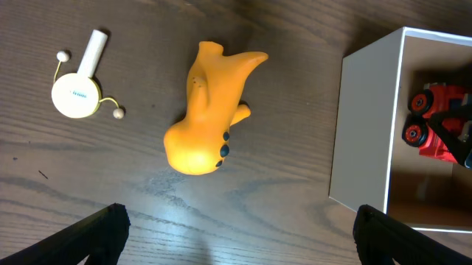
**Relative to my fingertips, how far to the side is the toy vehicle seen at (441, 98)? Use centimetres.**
24.7 centimetres to the right.

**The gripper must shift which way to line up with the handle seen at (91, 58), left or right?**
Going by the photo, left.

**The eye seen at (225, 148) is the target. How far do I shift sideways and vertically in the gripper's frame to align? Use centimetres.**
In gripper coordinates, pointing the fingers straight at the eye seen at (225, 148) calls for a shift of 1.2 centimetres to the left and 4.9 centimetres down.

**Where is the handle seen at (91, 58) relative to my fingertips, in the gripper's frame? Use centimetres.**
The TCP reaches the handle seen at (91, 58) after a tool-frame translation of 16.4 centimetres to the left, 3.0 centimetres up and 20.4 centimetres forward.

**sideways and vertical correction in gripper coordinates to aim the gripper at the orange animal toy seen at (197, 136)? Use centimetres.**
The alignment correction needed for the orange animal toy seen at (197, 136) in the gripper's own frame is 3.9 centimetres to the left and 3.4 centimetres down.

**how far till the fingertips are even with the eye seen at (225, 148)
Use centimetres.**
14.0 centimetres forward.

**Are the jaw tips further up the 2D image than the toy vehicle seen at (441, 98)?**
No.

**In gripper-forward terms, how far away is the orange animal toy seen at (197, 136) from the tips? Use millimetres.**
The orange animal toy seen at (197, 136) is 137 millimetres ahead.

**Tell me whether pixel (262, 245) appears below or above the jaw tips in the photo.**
In the photo, pixel (262, 245) is below the jaw tips.

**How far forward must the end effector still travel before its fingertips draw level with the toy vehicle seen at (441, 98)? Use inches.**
8.1 inches forward.

